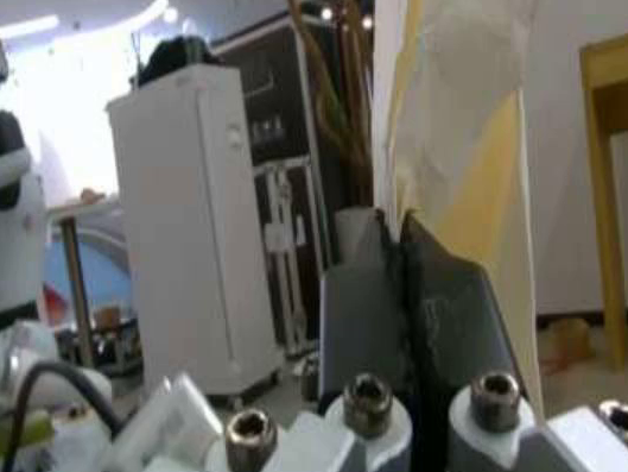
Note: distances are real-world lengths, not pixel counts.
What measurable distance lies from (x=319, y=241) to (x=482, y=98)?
122.39 inches

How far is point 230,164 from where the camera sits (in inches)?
105.73

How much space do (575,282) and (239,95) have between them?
1.607m

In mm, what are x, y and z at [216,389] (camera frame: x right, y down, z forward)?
(-444, 529, 2678)

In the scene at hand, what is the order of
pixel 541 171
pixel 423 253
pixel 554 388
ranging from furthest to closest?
pixel 541 171 → pixel 554 388 → pixel 423 253

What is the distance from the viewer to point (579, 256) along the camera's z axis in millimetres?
2224

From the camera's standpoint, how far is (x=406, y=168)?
0.143m

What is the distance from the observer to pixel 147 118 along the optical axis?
2694 mm

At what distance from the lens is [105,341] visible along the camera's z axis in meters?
3.351

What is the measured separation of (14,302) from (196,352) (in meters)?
1.359

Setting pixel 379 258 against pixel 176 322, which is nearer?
pixel 379 258

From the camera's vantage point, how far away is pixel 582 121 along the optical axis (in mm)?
2179

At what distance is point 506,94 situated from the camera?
0.142 m

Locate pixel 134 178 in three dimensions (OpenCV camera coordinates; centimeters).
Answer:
(-84.8, -20.4, 279.6)

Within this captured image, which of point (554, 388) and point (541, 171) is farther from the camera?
point (541, 171)

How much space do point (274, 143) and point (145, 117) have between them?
0.848m

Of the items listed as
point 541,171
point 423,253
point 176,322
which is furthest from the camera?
point 176,322

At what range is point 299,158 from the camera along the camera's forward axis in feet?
10.611

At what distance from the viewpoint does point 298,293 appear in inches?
125.23

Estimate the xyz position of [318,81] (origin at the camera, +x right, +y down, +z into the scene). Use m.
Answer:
(0.034, -0.689, 3.451)

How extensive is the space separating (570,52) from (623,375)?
3.159ft

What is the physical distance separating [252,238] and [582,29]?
1578 mm

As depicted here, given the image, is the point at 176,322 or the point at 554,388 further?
the point at 176,322
